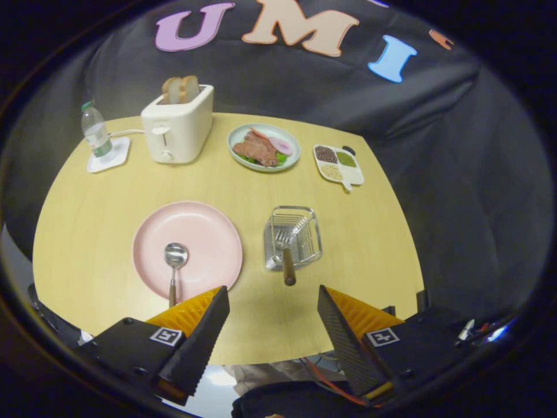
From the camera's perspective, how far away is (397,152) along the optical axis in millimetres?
863

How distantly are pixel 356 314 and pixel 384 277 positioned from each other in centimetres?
40.5

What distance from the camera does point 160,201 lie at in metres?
0.36

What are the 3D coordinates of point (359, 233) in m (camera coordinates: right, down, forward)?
(0.211, 0.070, 0.459)

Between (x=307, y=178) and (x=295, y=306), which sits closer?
(x=295, y=306)

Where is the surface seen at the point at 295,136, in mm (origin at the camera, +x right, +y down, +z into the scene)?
(56, -289, 615)

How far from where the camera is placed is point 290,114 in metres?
0.72

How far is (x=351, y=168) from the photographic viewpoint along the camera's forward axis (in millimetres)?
579

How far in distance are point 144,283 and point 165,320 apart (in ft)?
0.80

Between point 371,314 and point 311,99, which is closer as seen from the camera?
point 371,314

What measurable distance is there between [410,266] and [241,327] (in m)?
0.50

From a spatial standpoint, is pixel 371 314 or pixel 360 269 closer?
pixel 371 314

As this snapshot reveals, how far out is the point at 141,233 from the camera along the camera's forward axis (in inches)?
11.39

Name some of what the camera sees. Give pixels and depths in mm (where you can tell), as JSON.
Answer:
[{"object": "spoon", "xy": [174, 262], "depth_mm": 291}, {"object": "water bottle", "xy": [96, 134]}, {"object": "white toaster", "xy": [177, 129], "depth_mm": 317}, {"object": "small divided dish", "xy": [338, 164], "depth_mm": 568}, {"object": "pink plate", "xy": [207, 232], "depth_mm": 348}, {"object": "wire cutlery holder", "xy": [306, 229]}]

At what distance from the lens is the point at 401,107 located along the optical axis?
600 mm

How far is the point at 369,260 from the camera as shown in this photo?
1.382 ft

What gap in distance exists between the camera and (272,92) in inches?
24.18

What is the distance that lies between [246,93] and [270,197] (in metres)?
0.53
